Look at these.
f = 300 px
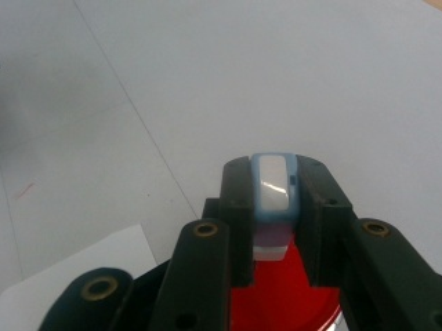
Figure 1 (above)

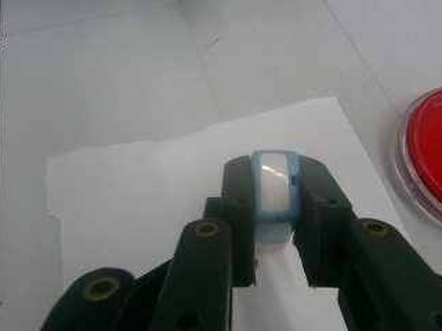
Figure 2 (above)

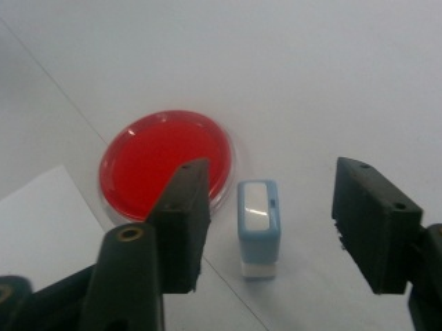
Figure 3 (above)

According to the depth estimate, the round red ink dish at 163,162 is 17.7cm from the camera.
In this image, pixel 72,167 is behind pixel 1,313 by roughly 14.8cm.
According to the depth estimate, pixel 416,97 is 19.2cm from the camera.
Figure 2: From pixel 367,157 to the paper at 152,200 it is 10.5cm.
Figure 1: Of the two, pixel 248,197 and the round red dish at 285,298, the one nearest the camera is pixel 248,197.
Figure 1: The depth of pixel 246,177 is 8.9cm.
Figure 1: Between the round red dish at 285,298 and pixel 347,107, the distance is 14.4cm.
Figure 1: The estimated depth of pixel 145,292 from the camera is 6.4cm.
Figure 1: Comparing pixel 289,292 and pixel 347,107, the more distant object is pixel 347,107.
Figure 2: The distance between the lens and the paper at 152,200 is 13.7cm.
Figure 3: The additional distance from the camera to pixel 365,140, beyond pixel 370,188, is 10.4cm.
